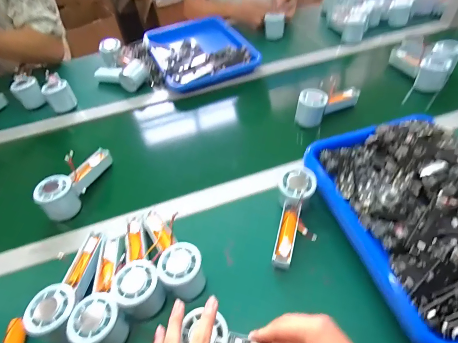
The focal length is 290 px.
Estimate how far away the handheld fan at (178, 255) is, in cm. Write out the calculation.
Opposite edges: (157, 212), (182, 300)
Real span ≈ 13.5 cm
Span in the image = √((182 - 157)² + (300 - 212)²) = 91 px
Distance = focal length × real span / span in the image = 290 × 13.5 / 91 = 43.0 cm
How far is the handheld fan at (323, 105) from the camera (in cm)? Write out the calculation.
Opposite edges: (297, 104), (356, 103)
Real span ≈ 12.8 cm
Span in the image = √((356 - 297)² + (104 - 103)²) = 59 px
Distance = focal length × real span / span in the image = 290 × 12.8 / 59 = 62.9 cm
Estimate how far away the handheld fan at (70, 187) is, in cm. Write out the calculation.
Opposite edges: (34, 202), (112, 158)
Real span ≈ 16.4 cm
Span in the image = √((112 - 34)² + (202 - 158)²) = 90 px
Distance = focal length × real span / span in the image = 290 × 16.4 / 90 = 52.8 cm
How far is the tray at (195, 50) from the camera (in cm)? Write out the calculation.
Opposite edges: (162, 81), (260, 53)
Real span ≈ 28.7 cm
Span in the image = √((260 - 162)² + (81 - 53)²) = 102 px
Distance = focal length × real span / span in the image = 290 × 28.7 / 102 = 81.6 cm
